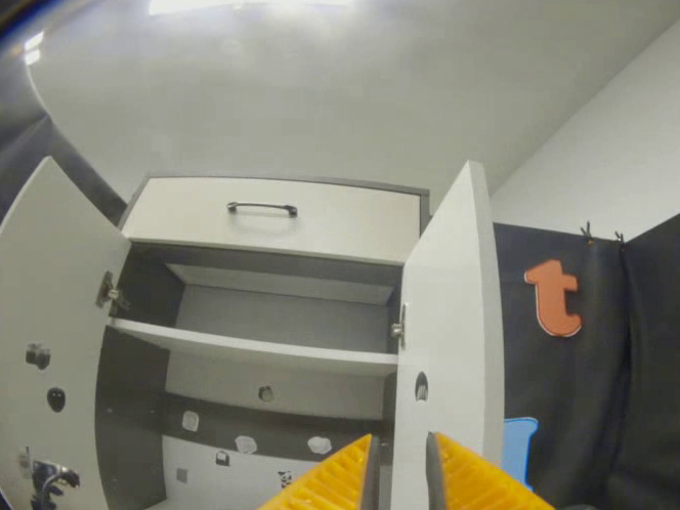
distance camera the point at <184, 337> 45.3cm
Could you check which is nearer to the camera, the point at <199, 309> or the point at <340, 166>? the point at <199, 309>
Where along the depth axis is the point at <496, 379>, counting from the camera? 17.0cm
